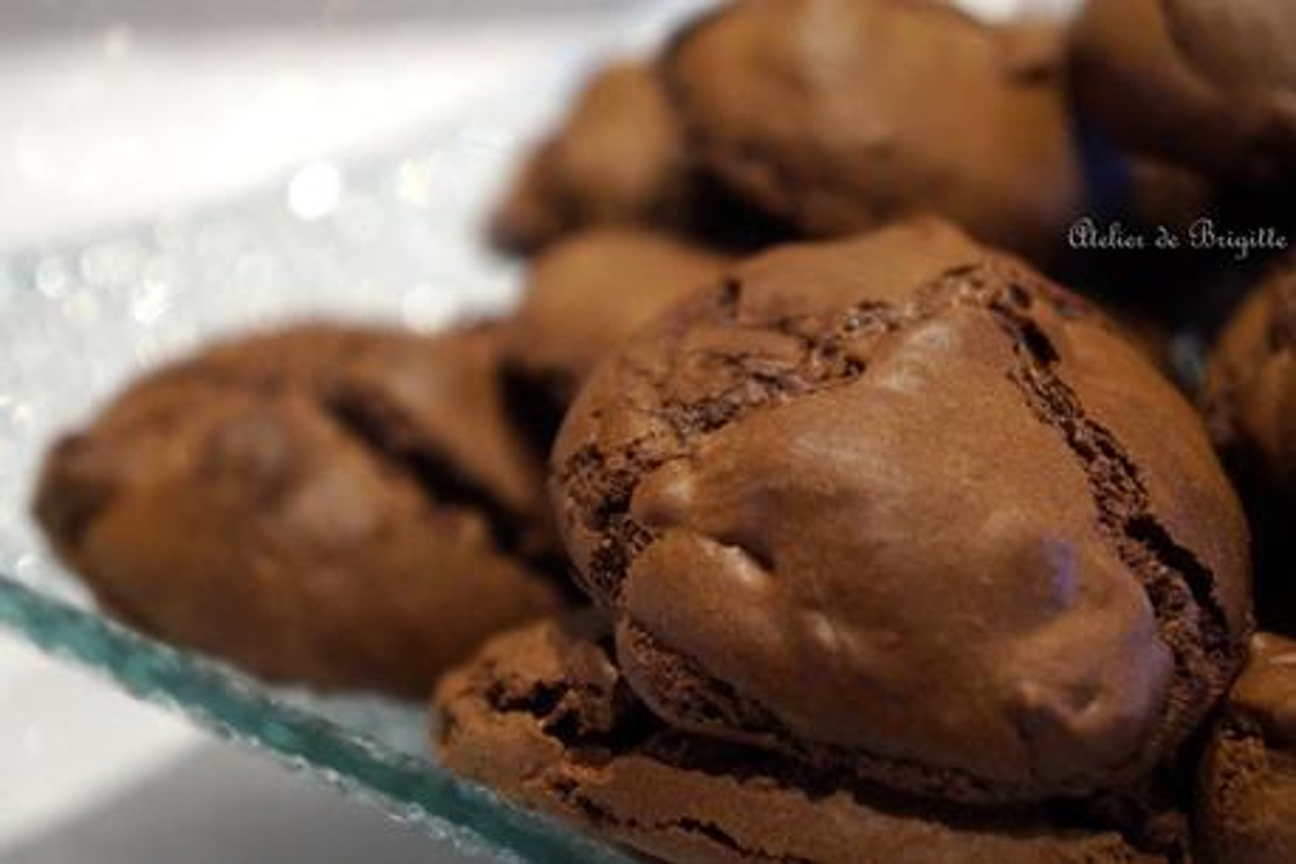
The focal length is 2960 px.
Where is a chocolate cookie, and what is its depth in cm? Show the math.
Location: (907, 520)
Edge pixels: (568, 413), (1246, 628)
Span in pixels = √((1246 - 568)² + (628 - 413)²) = 711 px
Actual span ≈ 5.2 cm
Depth = focal length × actual span / span in pixels = 2960 × 5.2 / 711 = 21.6 cm
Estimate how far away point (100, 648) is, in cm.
25.6
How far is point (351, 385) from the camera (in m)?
0.276
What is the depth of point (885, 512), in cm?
21.1
